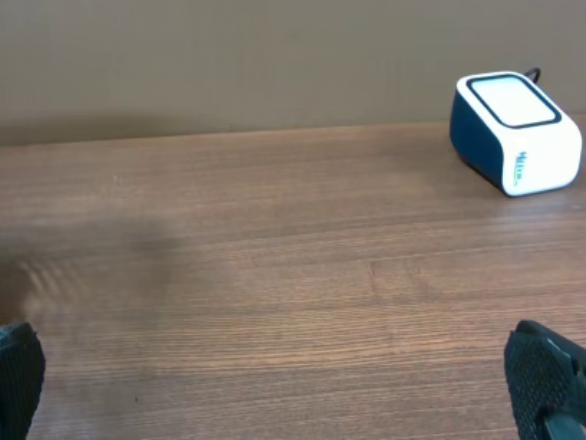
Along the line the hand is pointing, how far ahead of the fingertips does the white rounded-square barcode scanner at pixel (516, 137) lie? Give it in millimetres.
Approximately 341 mm.
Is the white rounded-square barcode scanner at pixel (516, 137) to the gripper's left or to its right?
Right!
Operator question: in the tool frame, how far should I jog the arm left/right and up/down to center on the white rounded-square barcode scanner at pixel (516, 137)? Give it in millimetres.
Right: 224 mm; down: 82 mm.
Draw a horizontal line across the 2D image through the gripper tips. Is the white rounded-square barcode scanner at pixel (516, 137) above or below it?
Above.
